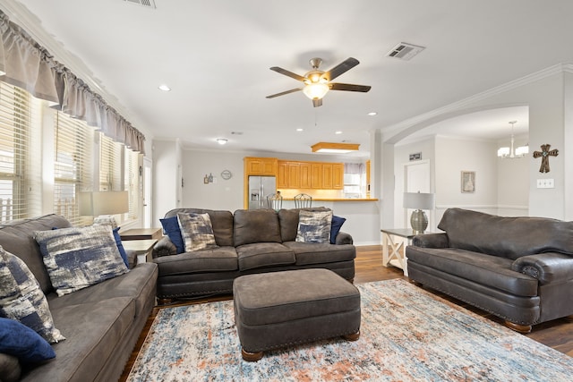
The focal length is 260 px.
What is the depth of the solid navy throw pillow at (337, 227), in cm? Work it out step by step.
Opposite edges: (339, 216), (332, 244)
Real size ≈ 38.7 cm
Apparent size = √((339 - 332)² + (244 - 216)²) = 29 px
Distance from the camera = focal length × real size / apparent size = 260 × 38.7 / 29 = 347.0 cm
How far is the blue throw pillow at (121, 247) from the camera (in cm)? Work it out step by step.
Opposite edges: (117, 226), (128, 268)
Real size ≈ 37.1 cm
Apparent size = √((128 - 117)² + (268 - 226)²) = 43 px
Distance from the camera = focal length × real size / apparent size = 260 × 37.1 / 43 = 224.3 cm
